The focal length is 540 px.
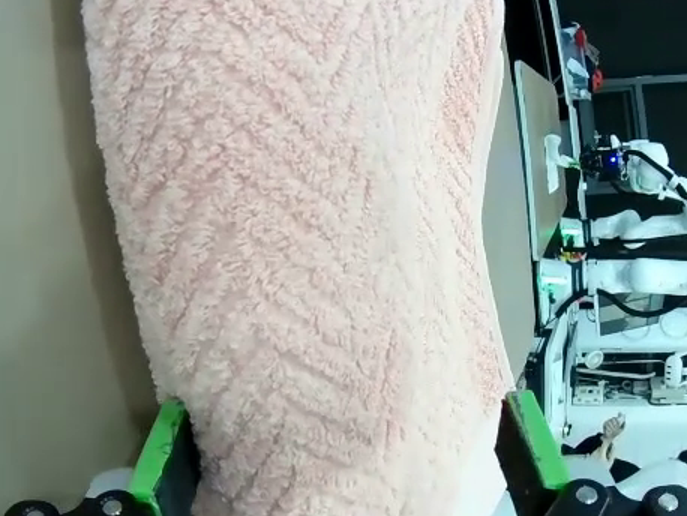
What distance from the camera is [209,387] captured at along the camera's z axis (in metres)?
0.122

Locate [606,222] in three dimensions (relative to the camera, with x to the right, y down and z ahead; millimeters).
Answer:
(1226, -164, 2334)

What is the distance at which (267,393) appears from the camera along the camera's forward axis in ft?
0.408

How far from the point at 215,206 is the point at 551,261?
171.5 centimetres

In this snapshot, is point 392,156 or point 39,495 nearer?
point 39,495

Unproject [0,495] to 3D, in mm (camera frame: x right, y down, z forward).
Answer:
(-81, 56, 102)

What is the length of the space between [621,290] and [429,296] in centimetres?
162.2

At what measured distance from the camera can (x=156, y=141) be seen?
11.3 centimetres

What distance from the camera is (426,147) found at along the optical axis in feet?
0.666

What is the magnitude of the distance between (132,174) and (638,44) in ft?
15.260

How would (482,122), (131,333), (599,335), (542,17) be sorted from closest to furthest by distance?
(131,333), (482,122), (599,335), (542,17)

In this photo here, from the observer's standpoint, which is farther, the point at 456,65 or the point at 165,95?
the point at 456,65

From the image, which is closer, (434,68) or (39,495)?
(39,495)

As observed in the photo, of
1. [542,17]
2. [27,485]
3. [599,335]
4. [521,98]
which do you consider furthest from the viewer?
[542,17]

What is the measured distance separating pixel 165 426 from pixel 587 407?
465.5 centimetres

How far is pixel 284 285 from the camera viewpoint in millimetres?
125

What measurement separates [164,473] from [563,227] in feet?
7.885

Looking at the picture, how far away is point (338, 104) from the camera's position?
0.430 ft

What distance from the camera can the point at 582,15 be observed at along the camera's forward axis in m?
3.909

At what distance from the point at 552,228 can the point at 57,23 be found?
6.382 feet

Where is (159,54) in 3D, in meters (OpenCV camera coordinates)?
(-0.040, -0.044, 0.109)

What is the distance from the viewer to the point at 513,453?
0.124 meters

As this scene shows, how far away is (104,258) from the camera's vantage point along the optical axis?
0.137 m
